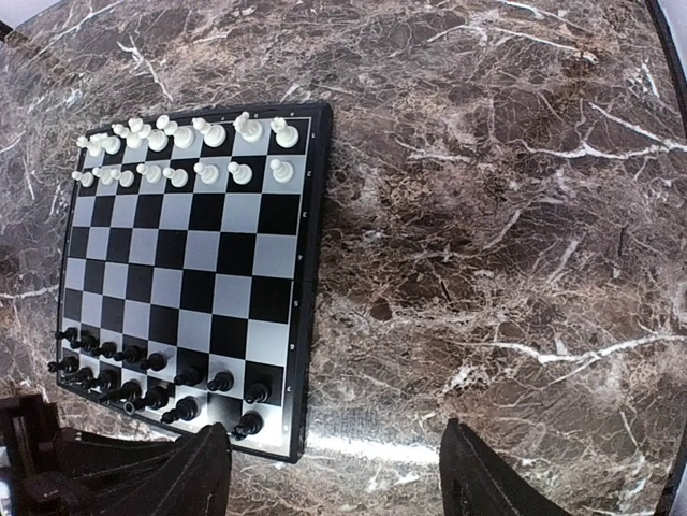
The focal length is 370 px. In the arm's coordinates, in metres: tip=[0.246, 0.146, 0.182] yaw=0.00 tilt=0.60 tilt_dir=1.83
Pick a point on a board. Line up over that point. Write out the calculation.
Board: pixel (196, 273)
Spot straight below the gripper: (376, 358)
Error right in the image ≈ -0.140 m
Error up in the image ≈ 0.064 m
Image right, in the arm's axes = (cos(yaw), sin(yaw)) = (cos(0.00), sin(0.00)) = (1.000, 0.000)
Image up, in the arm's axes = (-sin(yaw), cos(yaw)) = (0.000, 1.000)
Move = error right × image right + error up × image up = -0.140 × (1.000, 0.000) + 0.064 × (0.000, 1.000) = (-0.140, 0.064) m
Goal = tip + move = (0.246, 0.146) + (-0.140, 0.064) = (0.106, 0.210) m
Distance to move = √((-0.140)² + 0.064²) = 0.154 m
Already lined up (within 0.02 m)? 0.154 ≥ 0.02, so no
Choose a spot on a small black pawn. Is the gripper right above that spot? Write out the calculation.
Small black pawn: pixel (187, 409)
Spot straight below the gripper: (376, 358)
Error right in the image ≈ -0.147 m
Error up in the image ≈ -0.046 m
Image right, in the arm's axes = (cos(yaw), sin(yaw)) = (cos(0.00), sin(0.00)) = (1.000, 0.000)
Image up, in the arm's axes = (-sin(yaw), cos(yaw)) = (0.000, 1.000)
Move = error right × image right + error up × image up = -0.147 × (1.000, 0.000) + (-0.046) × (0.000, 1.000) = (-0.147, -0.046) m
Goal = tip + move = (0.246, 0.146) + (-0.147, -0.046) = (0.099, 0.100) m
Distance to move = √((-0.147)² + (-0.046)²) = 0.154 m
Lined up (within 0.02 m)? 0.154 ≥ 0.02, so no
